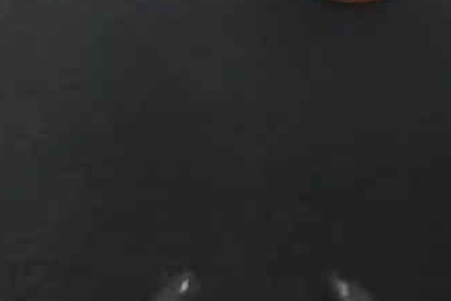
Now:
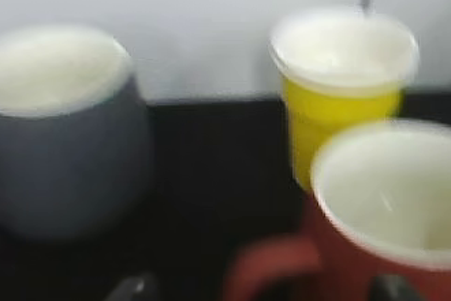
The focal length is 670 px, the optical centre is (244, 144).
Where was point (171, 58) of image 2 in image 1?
out of view
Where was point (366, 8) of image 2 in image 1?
out of view
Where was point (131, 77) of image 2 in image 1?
out of view
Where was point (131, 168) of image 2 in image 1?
out of view
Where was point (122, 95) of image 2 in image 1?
out of view
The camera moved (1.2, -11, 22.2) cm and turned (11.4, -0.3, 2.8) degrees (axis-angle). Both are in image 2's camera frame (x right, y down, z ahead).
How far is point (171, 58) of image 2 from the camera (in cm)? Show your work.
Match in image 1: out of view, so can't triangulate
Depth by eye ~ 42.9 cm
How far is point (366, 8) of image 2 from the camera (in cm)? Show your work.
Match in image 1: out of view, so can't triangulate
Depth by eye ~ 41.9 cm
